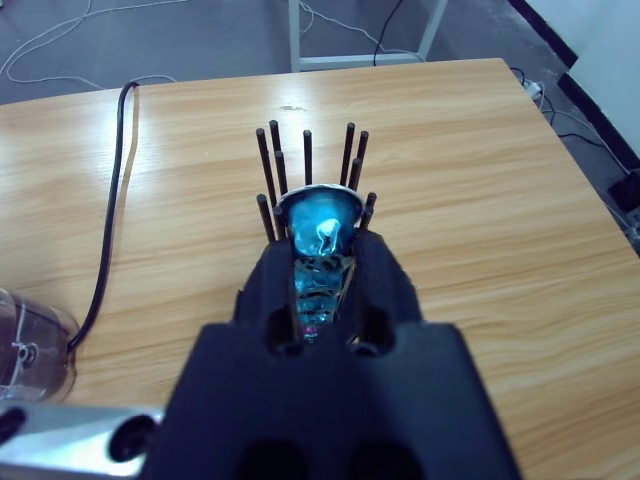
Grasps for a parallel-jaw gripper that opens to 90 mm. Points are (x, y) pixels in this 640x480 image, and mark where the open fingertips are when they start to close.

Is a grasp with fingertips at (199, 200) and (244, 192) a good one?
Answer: No

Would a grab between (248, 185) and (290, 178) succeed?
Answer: Yes

